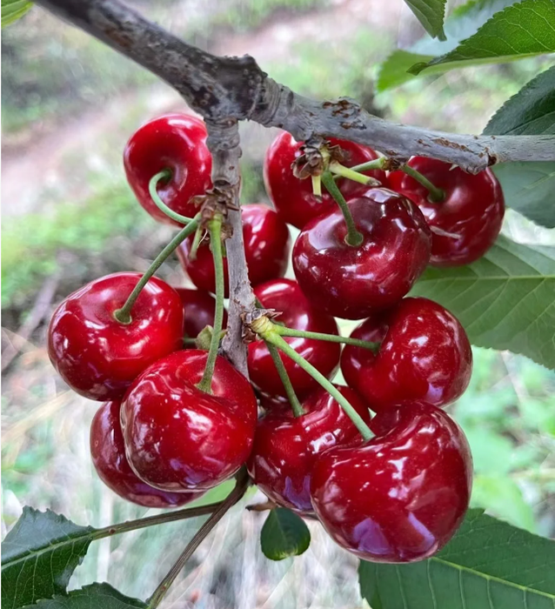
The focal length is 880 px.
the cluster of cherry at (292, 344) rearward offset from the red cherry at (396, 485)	27 mm
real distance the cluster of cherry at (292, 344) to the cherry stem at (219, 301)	28 mm
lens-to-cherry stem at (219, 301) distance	147 mm
